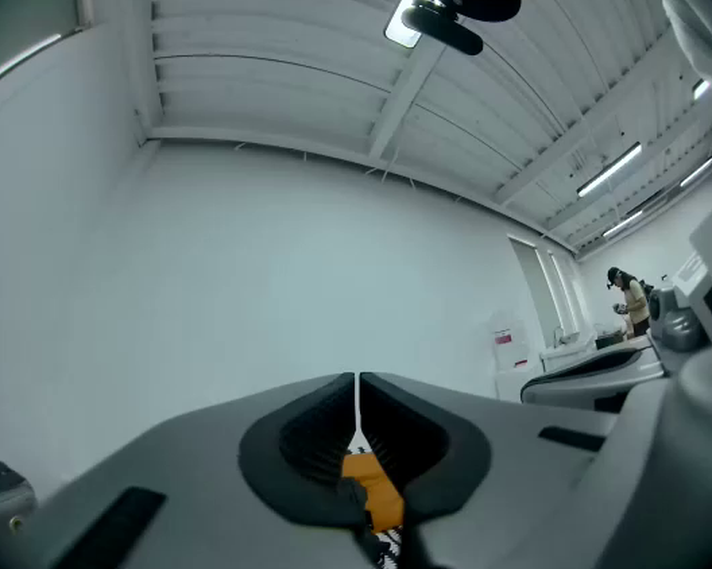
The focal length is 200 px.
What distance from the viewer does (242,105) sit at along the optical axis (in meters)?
1.076

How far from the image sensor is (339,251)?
127.2cm

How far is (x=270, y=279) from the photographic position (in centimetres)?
104.5

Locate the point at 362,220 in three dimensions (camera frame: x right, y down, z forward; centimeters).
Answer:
(4.5, -47.0, 144.5)

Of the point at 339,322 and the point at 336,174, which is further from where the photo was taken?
the point at 336,174

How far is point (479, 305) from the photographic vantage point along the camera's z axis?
1571mm

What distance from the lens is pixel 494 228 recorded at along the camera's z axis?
2235 mm

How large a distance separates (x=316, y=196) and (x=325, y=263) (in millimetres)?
551

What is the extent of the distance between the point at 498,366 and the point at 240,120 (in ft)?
9.126

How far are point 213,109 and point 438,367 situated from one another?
2448 mm

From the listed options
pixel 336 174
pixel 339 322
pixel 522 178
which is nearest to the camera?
pixel 339 322

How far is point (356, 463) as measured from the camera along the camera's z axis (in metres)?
0.739

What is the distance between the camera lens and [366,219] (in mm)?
1460

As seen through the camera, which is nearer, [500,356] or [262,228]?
[262,228]

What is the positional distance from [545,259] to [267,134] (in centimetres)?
421.8

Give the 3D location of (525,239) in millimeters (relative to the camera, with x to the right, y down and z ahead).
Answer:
(2659, -689, 2609)

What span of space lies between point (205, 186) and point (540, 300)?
3707 mm

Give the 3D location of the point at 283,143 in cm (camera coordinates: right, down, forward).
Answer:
(-54.6, -106.0, 129.3)

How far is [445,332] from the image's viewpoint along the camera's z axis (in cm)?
133.4

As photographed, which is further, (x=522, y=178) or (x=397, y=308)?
(x=522, y=178)

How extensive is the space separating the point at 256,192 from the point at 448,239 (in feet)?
5.316

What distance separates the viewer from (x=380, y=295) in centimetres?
126.0

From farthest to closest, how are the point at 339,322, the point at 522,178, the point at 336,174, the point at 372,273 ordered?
the point at 522,178 → the point at 336,174 → the point at 372,273 → the point at 339,322
